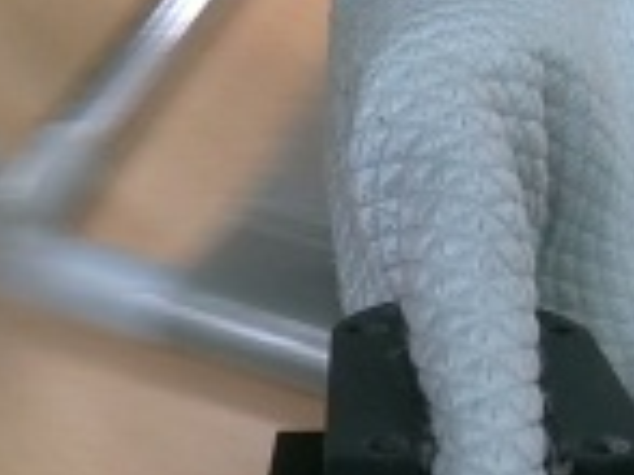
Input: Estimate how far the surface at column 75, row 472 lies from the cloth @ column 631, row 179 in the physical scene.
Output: 7.8 centimetres.
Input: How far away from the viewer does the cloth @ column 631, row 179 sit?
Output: 10.2 centimetres.
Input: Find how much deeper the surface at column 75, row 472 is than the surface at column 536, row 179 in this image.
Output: 2.4 centimetres.
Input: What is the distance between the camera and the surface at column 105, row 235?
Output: 14.6 centimetres.
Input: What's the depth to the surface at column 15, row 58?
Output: 17.3 centimetres.
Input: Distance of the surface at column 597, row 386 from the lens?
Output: 8.2 centimetres.
